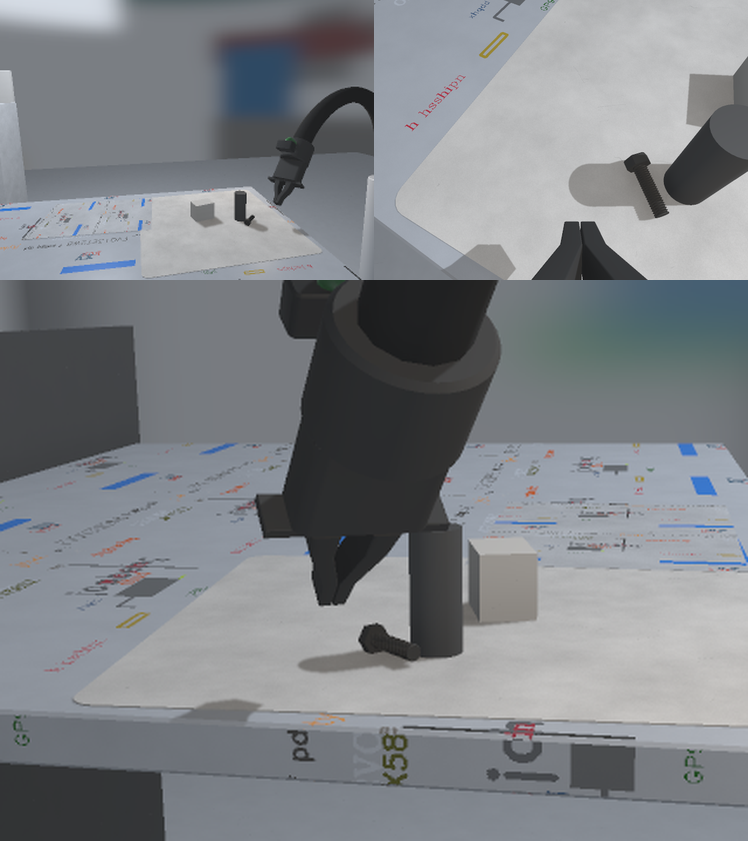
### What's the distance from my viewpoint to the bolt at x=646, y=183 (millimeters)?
I'd say 179 mm.

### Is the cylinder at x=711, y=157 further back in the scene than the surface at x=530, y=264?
no

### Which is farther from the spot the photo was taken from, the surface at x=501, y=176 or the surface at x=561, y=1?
I'd go with the surface at x=561, y=1.

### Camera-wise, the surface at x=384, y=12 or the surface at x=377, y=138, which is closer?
The surface at x=377, y=138.

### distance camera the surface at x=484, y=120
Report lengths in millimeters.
About 221 mm.

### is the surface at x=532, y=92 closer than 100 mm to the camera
no

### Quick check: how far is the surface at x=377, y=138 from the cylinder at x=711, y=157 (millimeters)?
Looks like 238 mm.

